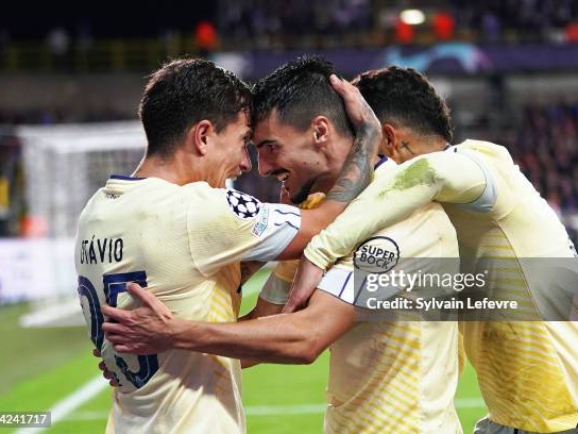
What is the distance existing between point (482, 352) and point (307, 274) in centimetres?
120

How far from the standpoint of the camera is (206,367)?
19.6 ft

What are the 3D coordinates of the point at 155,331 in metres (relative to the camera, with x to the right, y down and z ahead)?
(-0.43, 0.37, 5.67)

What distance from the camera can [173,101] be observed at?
605 centimetres

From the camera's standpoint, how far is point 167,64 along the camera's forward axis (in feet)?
21.4

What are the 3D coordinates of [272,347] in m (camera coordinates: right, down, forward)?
(-0.05, 0.42, 5.69)

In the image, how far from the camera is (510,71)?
5772 centimetres

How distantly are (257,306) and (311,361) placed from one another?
982 millimetres

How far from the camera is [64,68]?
215ft

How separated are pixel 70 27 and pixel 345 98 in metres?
65.1

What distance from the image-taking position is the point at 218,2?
67.9 metres

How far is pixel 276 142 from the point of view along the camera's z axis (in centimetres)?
647

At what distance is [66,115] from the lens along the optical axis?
205ft

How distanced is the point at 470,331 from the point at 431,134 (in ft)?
2.82

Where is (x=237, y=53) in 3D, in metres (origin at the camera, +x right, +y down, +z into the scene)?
(-1.70, -5.37, 57.57)

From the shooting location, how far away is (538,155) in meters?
55.6

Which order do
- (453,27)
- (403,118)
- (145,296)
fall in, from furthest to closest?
(453,27)
(403,118)
(145,296)

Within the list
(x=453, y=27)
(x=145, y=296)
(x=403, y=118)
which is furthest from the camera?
(x=453, y=27)

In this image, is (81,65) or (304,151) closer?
(304,151)

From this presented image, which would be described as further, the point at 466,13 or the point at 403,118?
the point at 466,13

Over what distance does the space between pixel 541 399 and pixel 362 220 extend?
3.63 ft

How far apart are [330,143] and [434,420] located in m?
1.25

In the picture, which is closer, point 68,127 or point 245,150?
point 245,150
